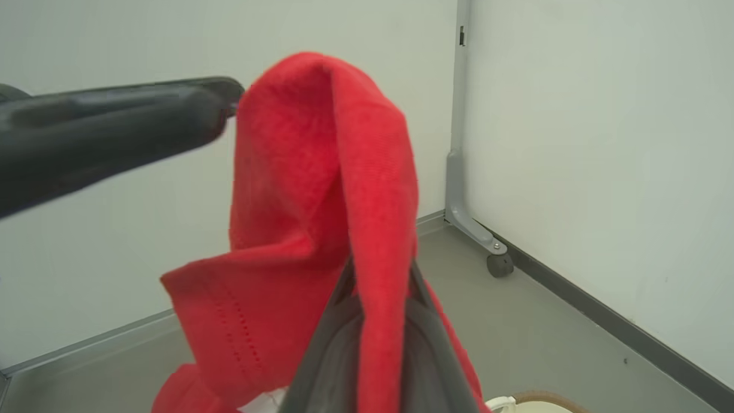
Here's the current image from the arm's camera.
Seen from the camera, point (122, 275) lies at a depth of 0.679 m.
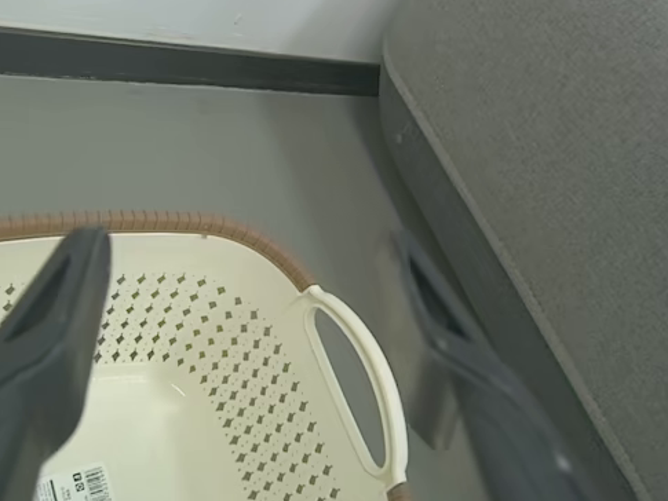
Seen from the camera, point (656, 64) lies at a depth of 0.448 m.
